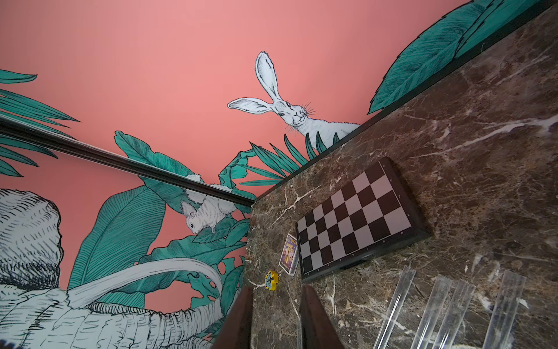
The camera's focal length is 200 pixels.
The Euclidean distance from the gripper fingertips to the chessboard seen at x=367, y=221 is three hundred thirteen millimetres.
